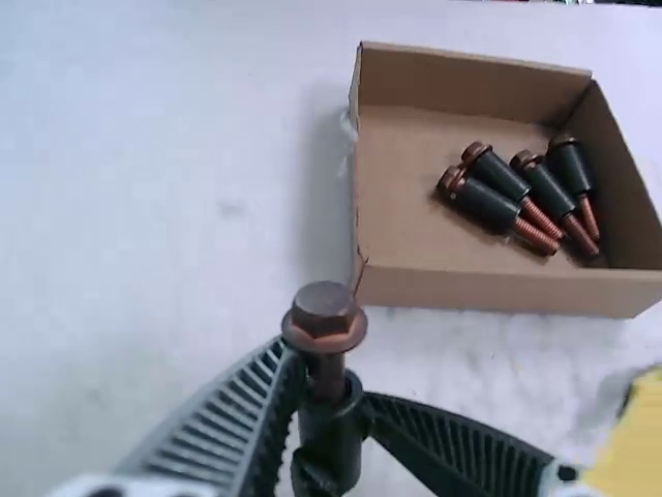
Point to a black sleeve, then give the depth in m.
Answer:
(331,456), 0.128 m

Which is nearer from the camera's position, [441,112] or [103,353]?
[103,353]

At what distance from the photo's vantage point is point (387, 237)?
257mm

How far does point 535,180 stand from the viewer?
0.273 metres

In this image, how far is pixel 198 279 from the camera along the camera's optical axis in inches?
9.12

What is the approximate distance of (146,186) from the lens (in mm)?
257

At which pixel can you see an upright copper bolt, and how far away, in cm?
[326,322], 10.6 cm

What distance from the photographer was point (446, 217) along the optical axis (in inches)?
10.58

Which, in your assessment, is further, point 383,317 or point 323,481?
point 383,317

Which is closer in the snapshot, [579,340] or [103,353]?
[103,353]

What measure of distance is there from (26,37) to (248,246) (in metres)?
0.223

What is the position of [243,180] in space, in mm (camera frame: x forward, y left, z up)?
(268, 51, 39)

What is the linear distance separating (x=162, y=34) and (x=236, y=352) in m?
0.239

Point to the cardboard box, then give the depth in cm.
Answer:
(414, 217), 26.6 cm

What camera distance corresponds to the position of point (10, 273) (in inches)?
8.72

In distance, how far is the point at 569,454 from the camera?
20.8 cm

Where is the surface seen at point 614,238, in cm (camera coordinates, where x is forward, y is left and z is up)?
(26.3, -15.8, 0.6)

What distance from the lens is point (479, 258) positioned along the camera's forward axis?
0.842 feet

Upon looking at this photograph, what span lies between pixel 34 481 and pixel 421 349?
0.169 m

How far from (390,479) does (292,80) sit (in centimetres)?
25.0
